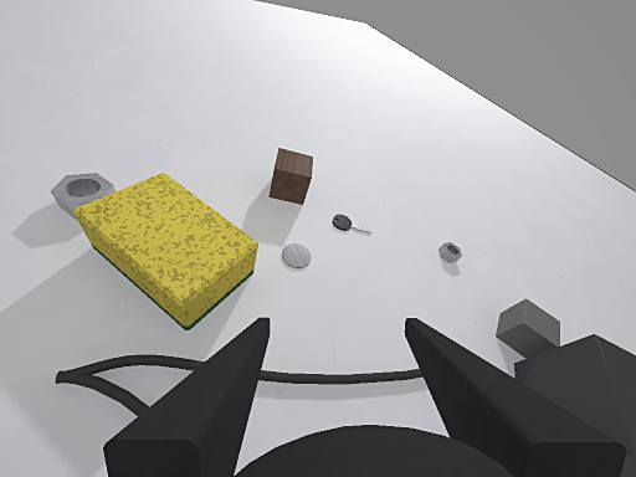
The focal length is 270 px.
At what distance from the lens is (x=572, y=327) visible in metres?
0.273

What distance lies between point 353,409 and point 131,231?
177mm

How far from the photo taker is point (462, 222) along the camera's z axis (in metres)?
0.340

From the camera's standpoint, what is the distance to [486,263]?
30.0cm

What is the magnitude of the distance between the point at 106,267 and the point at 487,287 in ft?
1.094

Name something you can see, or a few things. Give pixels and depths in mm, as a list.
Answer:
- block (291,177): 254 mm
- key (347,224): 276 mm
- nut (447,255): 280 mm
- box (590,386): 163 mm
- coin (296,256): 233 mm
- sponge (170,246): 166 mm

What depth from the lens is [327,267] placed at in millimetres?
237

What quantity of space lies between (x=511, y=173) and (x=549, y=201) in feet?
0.251

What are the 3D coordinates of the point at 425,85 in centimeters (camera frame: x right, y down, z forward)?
(28.1, -40.1, 70.6)

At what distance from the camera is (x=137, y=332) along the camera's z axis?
0.166 m

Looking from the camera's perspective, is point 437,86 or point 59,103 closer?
point 59,103

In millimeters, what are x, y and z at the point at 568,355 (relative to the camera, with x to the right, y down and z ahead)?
(172, 81, 185)

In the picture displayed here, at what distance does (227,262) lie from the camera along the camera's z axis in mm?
169

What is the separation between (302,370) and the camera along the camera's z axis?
17.7 centimetres

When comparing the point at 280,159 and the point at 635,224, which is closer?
the point at 280,159

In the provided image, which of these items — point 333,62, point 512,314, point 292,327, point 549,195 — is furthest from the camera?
point 333,62

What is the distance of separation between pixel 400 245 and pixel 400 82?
1.815ft

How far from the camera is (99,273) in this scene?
0.182 metres
